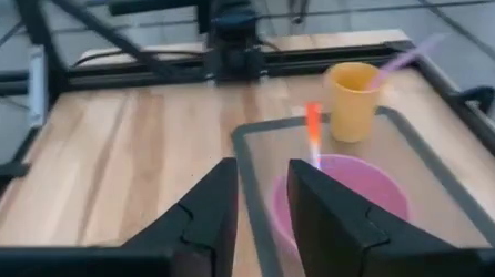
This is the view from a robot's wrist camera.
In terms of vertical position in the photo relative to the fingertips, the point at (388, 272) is further down.
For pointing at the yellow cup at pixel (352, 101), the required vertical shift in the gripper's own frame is down.
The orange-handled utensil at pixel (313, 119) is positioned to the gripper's right.
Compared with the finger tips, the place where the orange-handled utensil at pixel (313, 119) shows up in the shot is higher.
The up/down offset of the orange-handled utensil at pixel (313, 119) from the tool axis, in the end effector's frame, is 0.11m down.
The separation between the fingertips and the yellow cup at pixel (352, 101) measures 0.44m.
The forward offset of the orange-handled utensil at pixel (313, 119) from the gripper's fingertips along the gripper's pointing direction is 0.33m.
